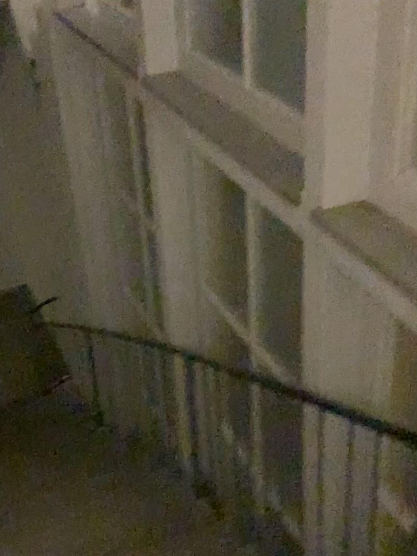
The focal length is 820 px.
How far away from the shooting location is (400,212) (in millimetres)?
2521

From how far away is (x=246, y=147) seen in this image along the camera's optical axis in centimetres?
328

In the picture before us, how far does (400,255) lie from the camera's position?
2.41 meters

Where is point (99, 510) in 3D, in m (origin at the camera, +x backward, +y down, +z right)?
(-4.32, 1.23, -0.58)

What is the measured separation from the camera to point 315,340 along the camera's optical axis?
118 inches

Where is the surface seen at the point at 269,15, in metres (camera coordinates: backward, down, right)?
(-2.97, -0.95, 0.22)

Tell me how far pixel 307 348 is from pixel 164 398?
1.88m

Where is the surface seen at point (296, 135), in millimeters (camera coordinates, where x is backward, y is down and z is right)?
(-3069, -531, 328)

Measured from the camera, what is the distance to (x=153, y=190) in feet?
14.4

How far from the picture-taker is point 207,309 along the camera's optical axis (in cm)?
442

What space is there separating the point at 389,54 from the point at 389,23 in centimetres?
9

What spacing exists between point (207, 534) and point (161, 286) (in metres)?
1.45

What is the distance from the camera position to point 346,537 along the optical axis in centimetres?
326

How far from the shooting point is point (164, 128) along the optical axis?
414 centimetres

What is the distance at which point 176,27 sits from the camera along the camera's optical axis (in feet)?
12.7
